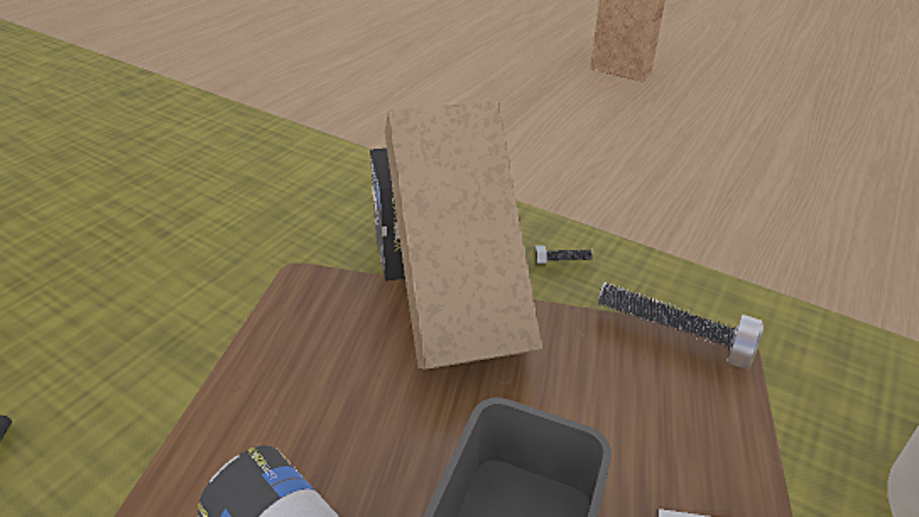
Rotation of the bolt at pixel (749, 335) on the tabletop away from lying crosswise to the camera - 28 deg
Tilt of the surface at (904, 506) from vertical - 0 deg
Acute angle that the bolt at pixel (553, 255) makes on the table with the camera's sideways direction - 4 deg
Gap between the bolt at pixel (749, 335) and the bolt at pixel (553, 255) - 3 centimeters
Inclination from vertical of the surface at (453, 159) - 47 deg
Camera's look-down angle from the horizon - 39 deg
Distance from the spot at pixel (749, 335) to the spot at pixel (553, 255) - 10 centimeters
